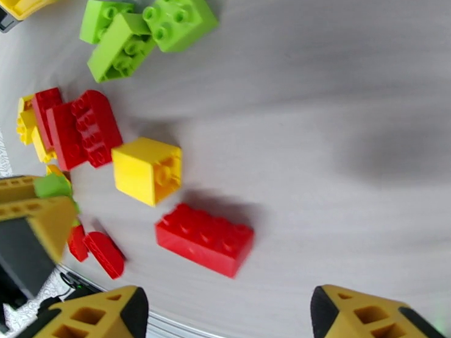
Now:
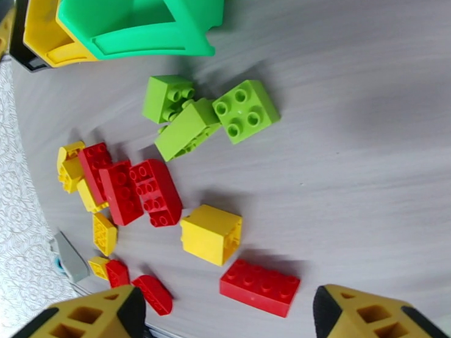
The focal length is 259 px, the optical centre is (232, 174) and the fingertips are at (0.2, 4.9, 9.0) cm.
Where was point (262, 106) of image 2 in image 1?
[193, 5]
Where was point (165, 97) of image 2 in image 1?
[99, 14]
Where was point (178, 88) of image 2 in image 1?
[115, 6]
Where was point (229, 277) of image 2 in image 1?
[165, 222]
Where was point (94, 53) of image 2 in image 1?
out of view
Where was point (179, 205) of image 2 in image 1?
[118, 140]
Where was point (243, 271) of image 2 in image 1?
[182, 216]
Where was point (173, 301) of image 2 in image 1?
[125, 262]
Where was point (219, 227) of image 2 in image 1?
[148, 154]
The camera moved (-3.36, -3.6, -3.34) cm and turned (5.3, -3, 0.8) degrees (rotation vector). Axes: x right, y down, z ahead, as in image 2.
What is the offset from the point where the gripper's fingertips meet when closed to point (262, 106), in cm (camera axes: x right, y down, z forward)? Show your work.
Match in image 1: (193, 5)
Lens distortion: too large to triangulate
Depth by eye ~ 15.1 cm
Right of the camera = (x - centre x) * depth / focal length = (262 - 232) * 15.1 / 259 = 1.7 cm
Down from the camera = (y - centre y) * depth / focal length = (106 - 174) * 15.1 / 259 = -4.0 cm
Offset = (right, down, depth) - fingertips = (1.7, -4.0, 15.1) - (0.2, 4.9, 9.0) = (1.5, -8.9, 6.1) cm
Between the fingers? no
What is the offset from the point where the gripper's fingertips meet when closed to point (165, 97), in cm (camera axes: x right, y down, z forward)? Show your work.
Match in image 1: (99, 14)
Lens distortion: too large to triangulate
Depth by eye ~ 16.9 cm
Right of the camera ~ -4.7 cm
Down from the camera ~ -5.4 cm
Offset = (right, down, depth) - fingertips = (-4.7, -5.4, 16.9) - (0.2, 4.9, 9.0) = (-4.9, -10.3, 7.9) cm
Between the fingers? no
